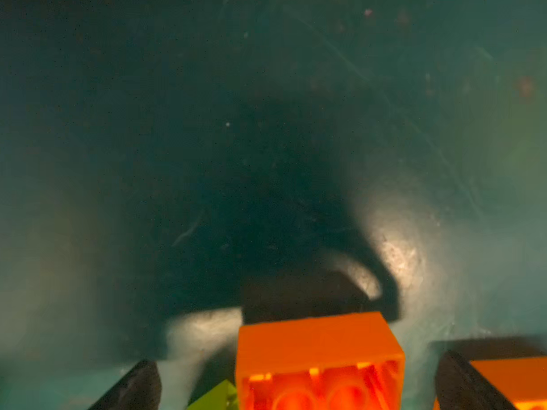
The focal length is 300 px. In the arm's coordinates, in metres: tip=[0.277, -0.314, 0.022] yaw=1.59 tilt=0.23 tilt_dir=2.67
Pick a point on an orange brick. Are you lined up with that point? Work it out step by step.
Orange brick: at (319, 367)
Going straight down, the gripper lands at: (289, 368)
Offset right in the picture ≈ 0.008 m
Offset up in the picture ≈ 0.005 m
Picture right, in the arm's axes = (cos(yaw), sin(yaw)) = (cos(1.59), sin(1.59)) = (-0.019, 1.000)
Picture up, in the arm's axes = (-sin(yaw), cos(yaw)) = (-1.000, -0.019)
Move = offset right × picture right + offset up × picture up = 0.008 × (-0.019, 1.000) + 0.005 × (-1.000, -0.019) = (-0.005, 0.008) m
Goal = tip + move = (0.277, -0.314) + (-0.005, 0.008) = (0.272, -0.306) m
Distance to move = √((-0.005)² + 0.008²) = 0.009 m
Lined up (within 0.02 m)? 0.009 < 0.02, so yes
